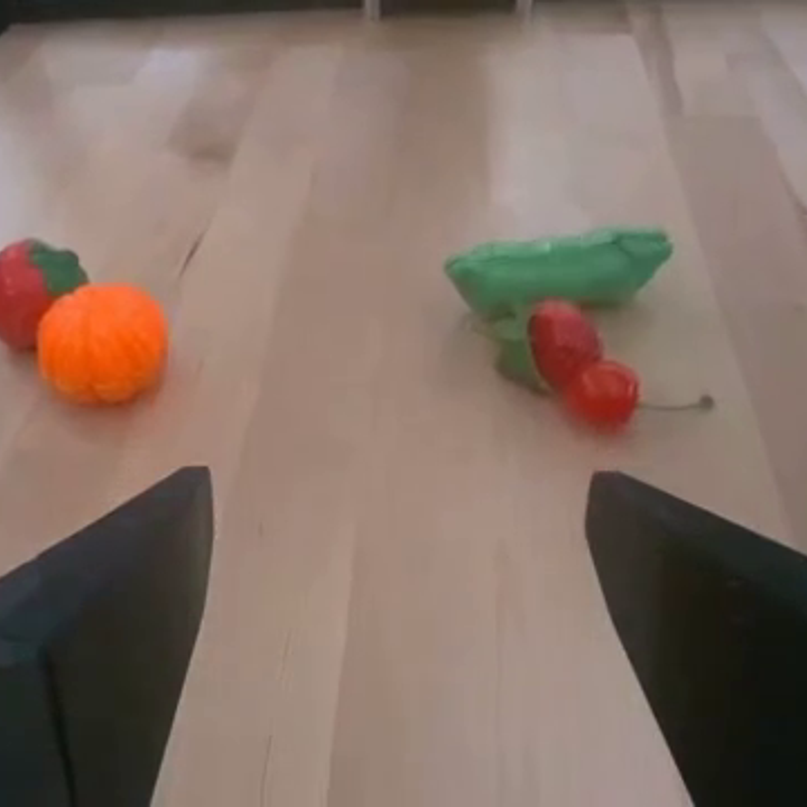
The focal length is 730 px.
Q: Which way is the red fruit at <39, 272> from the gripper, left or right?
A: left
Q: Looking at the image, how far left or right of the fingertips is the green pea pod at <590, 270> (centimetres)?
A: right: 9.6
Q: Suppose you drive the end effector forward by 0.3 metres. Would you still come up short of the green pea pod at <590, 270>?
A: No.
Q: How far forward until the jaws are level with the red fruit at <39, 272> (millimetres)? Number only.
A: 212
